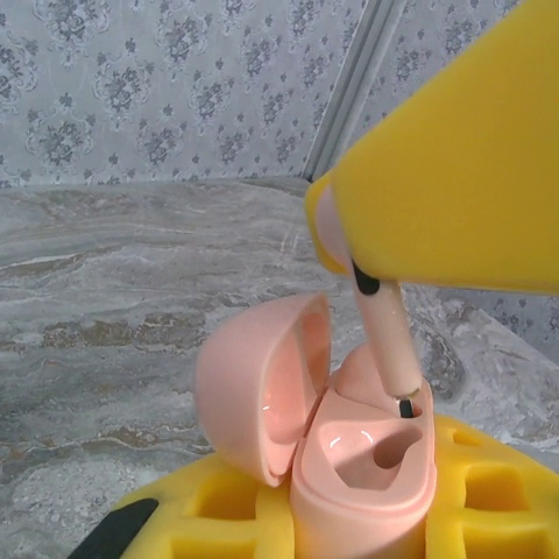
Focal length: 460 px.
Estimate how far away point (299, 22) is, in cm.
62.9
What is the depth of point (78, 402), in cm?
29.2
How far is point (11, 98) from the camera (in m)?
0.425
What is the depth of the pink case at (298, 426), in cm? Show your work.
Actual size ≈ 3.5 cm
Edge pixels: (203, 426), (433, 426)
Apparent size = 433 - 203 = 230 px
Depth = focal length * actual size / apparent size = 460 * 3.5 / 230 = 7.0 cm
